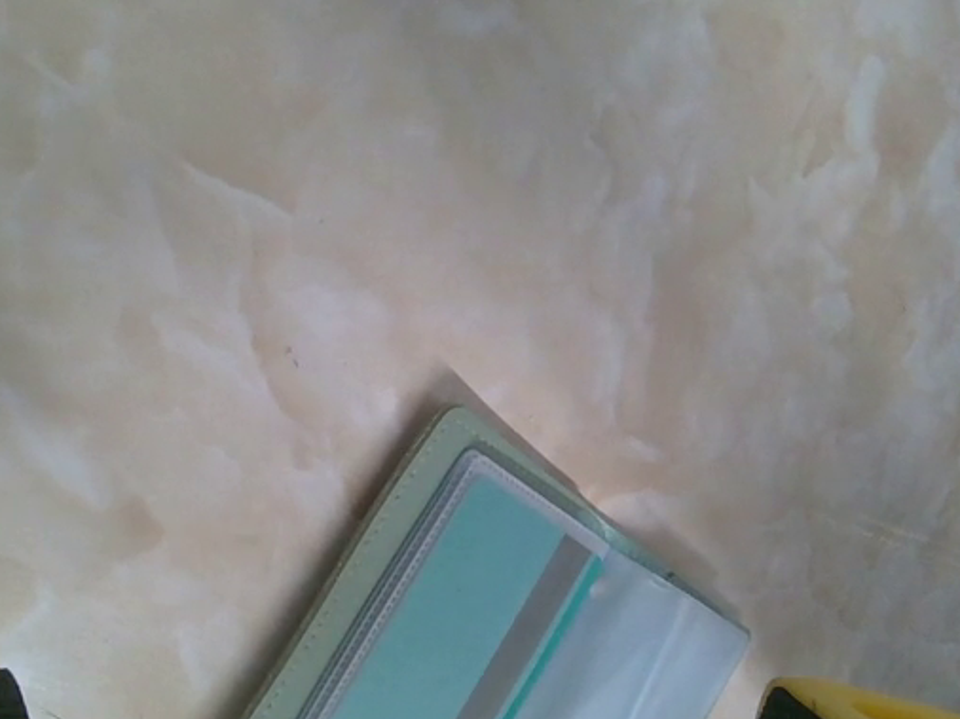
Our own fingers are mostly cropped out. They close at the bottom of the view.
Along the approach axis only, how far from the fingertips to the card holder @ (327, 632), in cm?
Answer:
approximately 6.0 cm
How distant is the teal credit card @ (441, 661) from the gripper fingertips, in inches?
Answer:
approximately 3.5 in
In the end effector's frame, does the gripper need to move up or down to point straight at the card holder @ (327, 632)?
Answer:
down
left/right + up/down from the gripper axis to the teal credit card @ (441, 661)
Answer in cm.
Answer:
1.3 cm right, then 5.4 cm down
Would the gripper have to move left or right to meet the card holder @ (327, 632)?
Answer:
left
